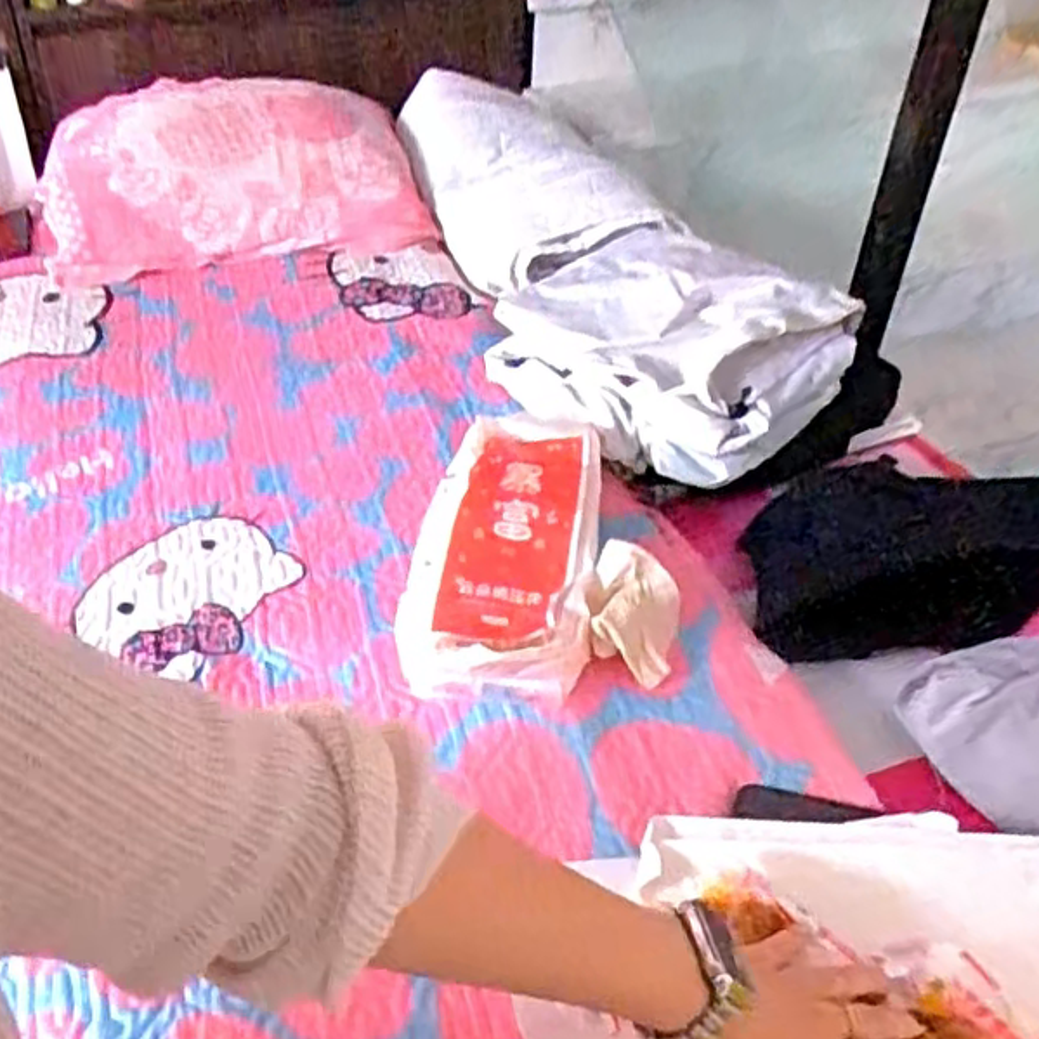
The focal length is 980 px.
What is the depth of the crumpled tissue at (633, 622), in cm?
75.4
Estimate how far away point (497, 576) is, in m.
0.787
